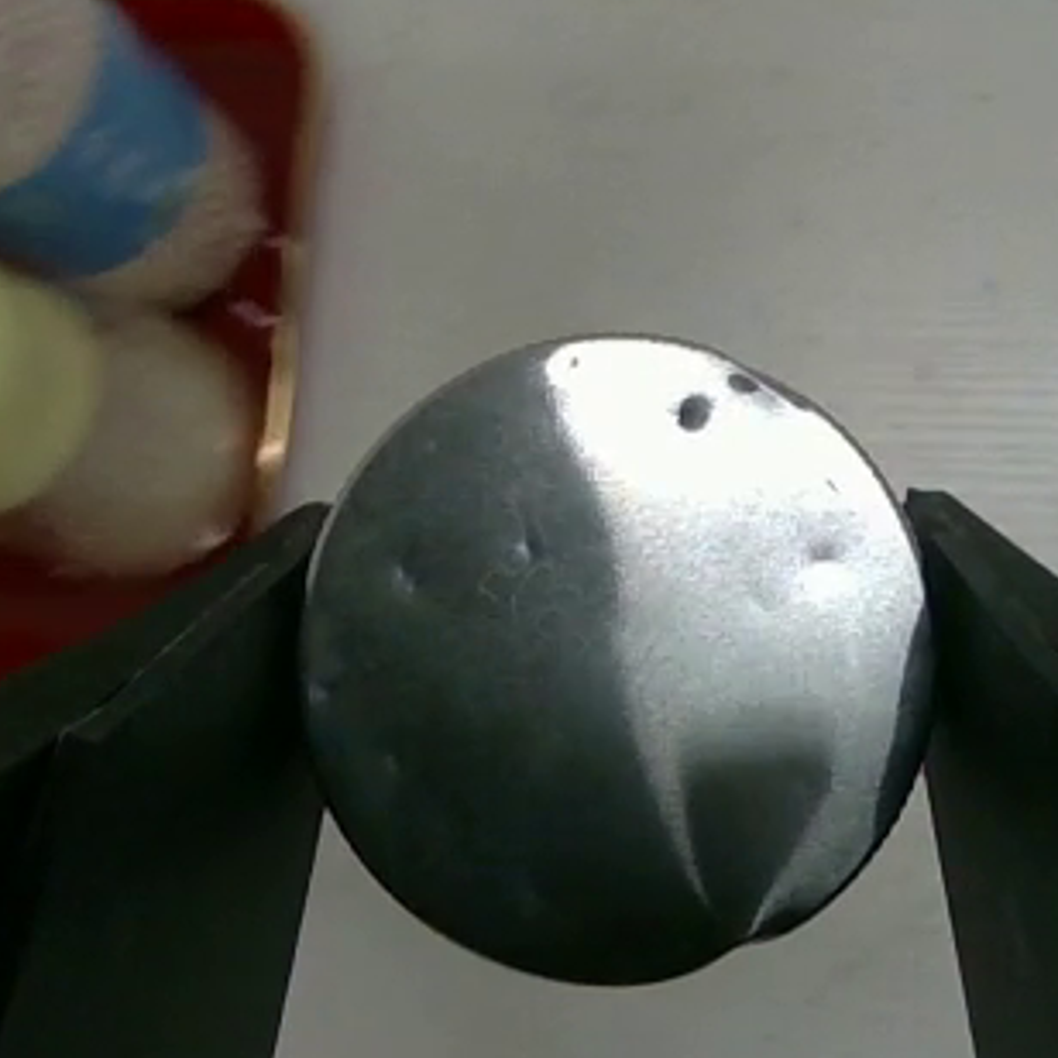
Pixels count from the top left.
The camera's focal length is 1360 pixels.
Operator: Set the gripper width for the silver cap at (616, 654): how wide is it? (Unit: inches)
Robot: about 2.0 inches
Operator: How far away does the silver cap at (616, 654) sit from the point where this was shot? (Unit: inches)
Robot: about 4.3 inches
